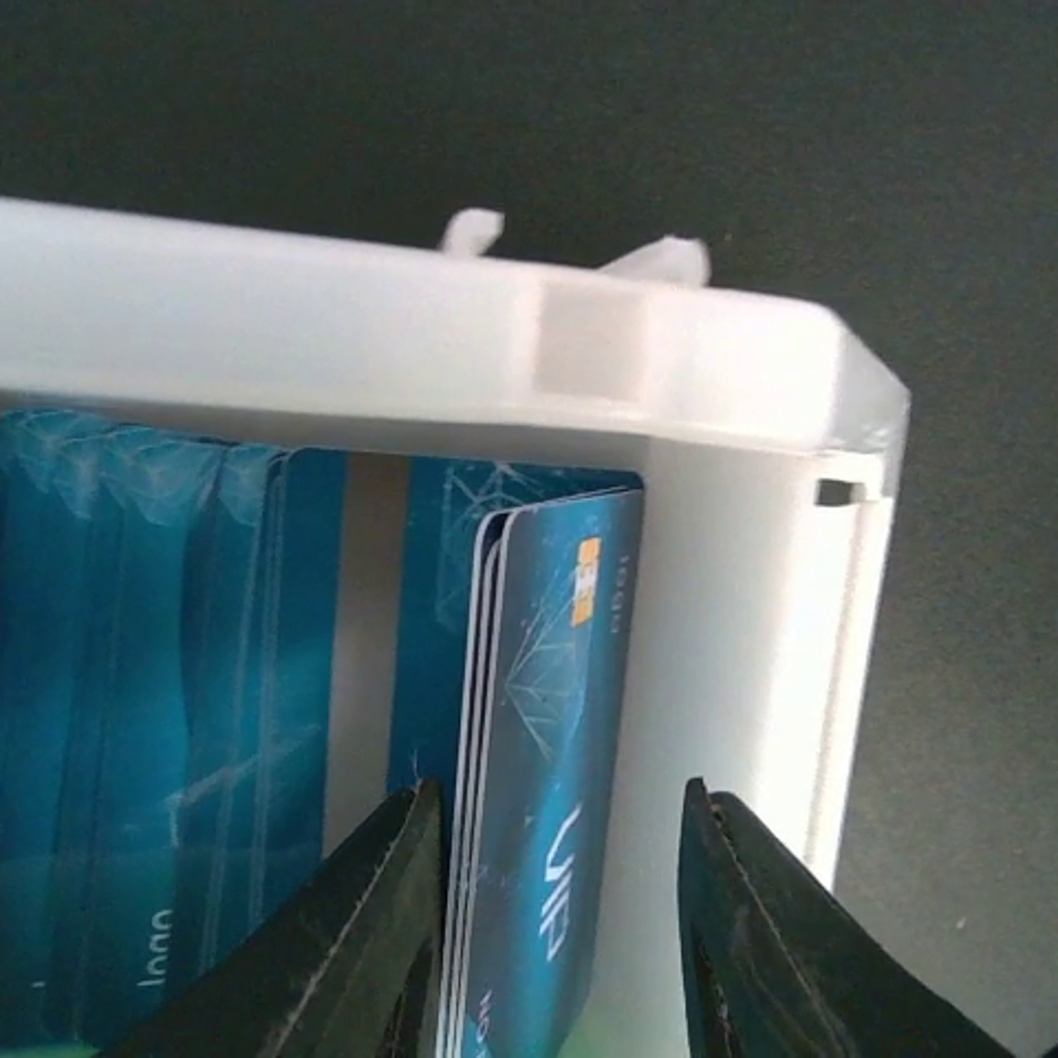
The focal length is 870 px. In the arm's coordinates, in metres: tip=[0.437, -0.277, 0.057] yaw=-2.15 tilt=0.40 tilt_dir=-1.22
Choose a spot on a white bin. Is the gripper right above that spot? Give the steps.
White bin: pixel (406, 333)
Going straight down, the gripper lands at: (546, 799)
Offset right in the picture ≈ -0.018 m
Offset up in the picture ≈ 0.051 m
Picture right, in the arm's axes = (cos(yaw), sin(yaw)) = (cos(-2.15), sin(-2.15)) = (-0.547, -0.837)
Picture up, in the arm's axes = (-sin(yaw), cos(yaw)) = (0.837, -0.547)
Move = offset right × picture right + offset up × picture up = -0.018 × (-0.547, -0.837) + 0.051 × (0.837, -0.547) = (0.053, -0.013) m
Goal = tip + move = (0.437, -0.277) + (0.053, -0.013) = (0.490, -0.290) m
Length of the move = √(0.053² + (-0.013)²) = 0.055 m
Lined up (within 0.02 m)? 0.055 ≥ 0.02, so no
